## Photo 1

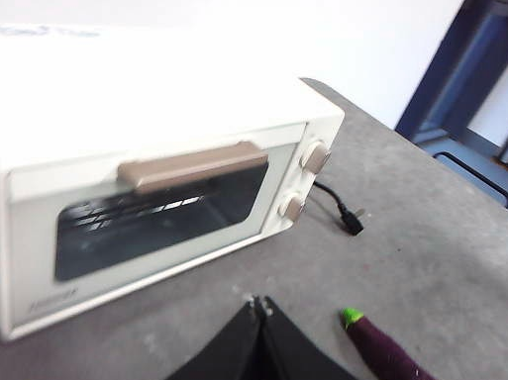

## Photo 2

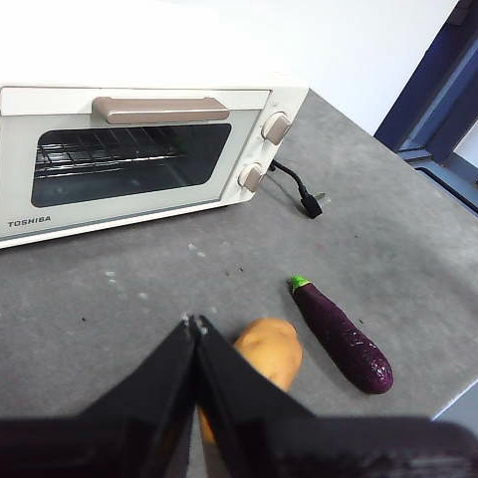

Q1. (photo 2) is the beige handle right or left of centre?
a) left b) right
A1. a)

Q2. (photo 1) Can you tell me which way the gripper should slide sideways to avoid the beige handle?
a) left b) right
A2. b)

